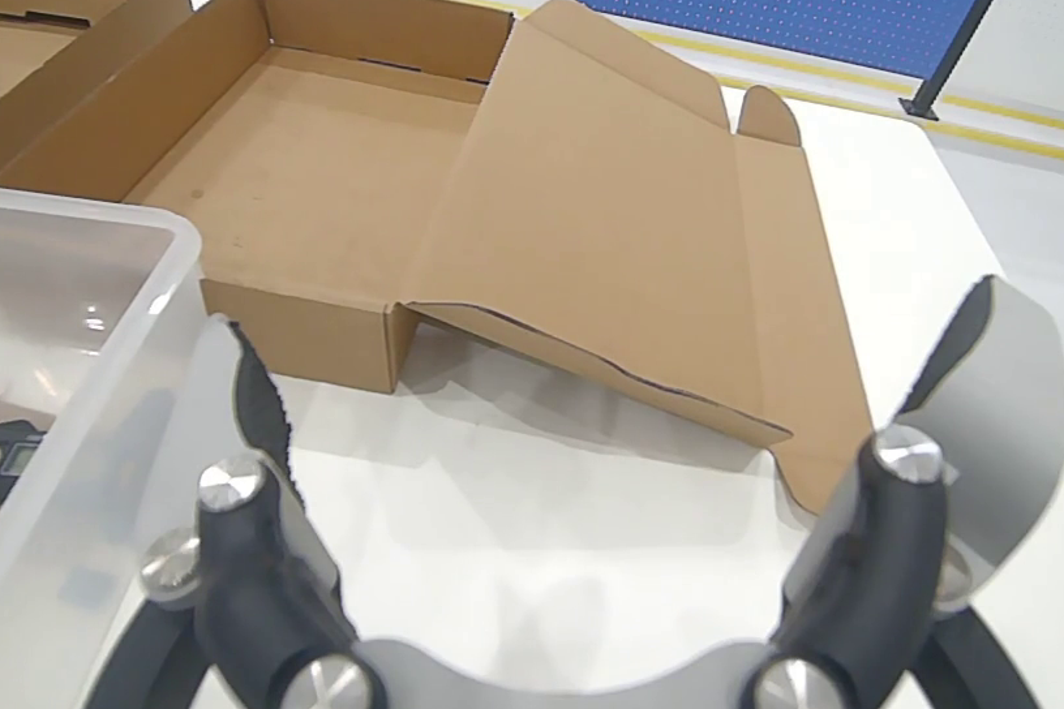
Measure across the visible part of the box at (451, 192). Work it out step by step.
True size ~ 47.8 cm
Endpoints: (86, 99), (837, 292)
Size in pixels = sqrt((837 - 86)**2 + (292 - 99)**2) = 775 px
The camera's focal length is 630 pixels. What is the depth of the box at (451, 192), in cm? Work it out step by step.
Distance from the camera = focal length * true size / size in pixels = 630 * 47.8 / 775 = 38.9 cm
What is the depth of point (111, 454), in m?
0.209
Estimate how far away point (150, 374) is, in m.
0.224
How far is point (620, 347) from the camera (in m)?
0.292
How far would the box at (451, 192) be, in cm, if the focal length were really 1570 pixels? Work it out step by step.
Distance from the camera = focal length * true size / size in pixels = 1570 * 47.8 / 775 = 96.8 cm
